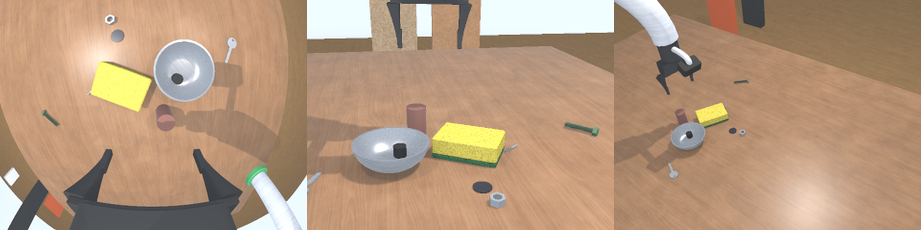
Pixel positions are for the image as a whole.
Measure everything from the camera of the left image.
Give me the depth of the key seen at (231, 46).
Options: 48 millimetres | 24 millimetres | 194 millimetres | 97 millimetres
194 millimetres
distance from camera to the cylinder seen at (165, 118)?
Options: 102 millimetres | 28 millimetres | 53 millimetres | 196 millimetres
196 millimetres
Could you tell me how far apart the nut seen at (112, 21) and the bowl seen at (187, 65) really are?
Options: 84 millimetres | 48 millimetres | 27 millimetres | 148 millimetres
148 millimetres
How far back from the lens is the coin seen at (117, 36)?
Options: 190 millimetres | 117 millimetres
190 millimetres
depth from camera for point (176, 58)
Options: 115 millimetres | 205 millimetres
205 millimetres
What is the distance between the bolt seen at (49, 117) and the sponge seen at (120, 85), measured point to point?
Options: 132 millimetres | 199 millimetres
199 millimetres
